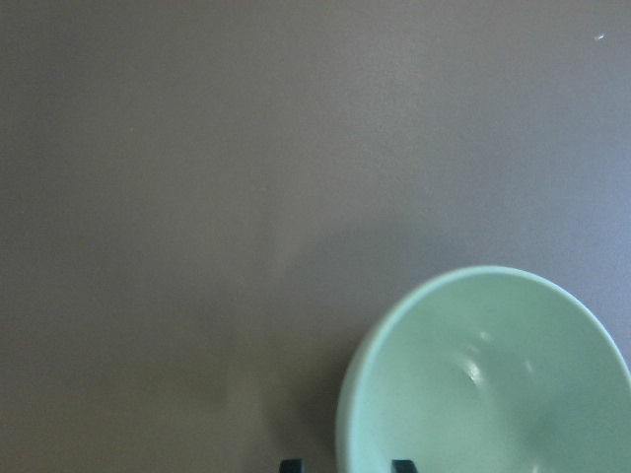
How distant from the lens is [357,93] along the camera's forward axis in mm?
248

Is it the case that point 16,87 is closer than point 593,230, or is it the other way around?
point 16,87

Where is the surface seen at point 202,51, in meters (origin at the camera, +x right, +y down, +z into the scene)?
(-0.057, -0.094, 0.230)

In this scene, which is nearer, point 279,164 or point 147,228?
point 147,228

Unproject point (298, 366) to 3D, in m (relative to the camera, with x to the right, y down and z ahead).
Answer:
(-0.008, 0.059, 0.212)

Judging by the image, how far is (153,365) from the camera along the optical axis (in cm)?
19.7

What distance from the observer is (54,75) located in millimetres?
210

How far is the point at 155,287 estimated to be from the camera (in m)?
0.203

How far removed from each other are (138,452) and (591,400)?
0.197 m

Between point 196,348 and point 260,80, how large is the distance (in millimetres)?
136

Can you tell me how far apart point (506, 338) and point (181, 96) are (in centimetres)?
19.4

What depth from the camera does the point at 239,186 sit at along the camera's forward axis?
0.221m

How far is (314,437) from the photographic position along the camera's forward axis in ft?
0.683

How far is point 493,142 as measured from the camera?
0.265 m

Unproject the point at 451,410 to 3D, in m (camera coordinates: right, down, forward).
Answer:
(0.064, 0.081, 0.216)

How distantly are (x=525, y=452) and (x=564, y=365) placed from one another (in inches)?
1.77

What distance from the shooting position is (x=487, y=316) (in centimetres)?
21.5

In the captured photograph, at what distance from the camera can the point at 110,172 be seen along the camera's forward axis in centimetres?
20.8

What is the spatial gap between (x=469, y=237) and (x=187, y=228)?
0.148m

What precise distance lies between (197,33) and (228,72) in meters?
0.025

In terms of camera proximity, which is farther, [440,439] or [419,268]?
[419,268]
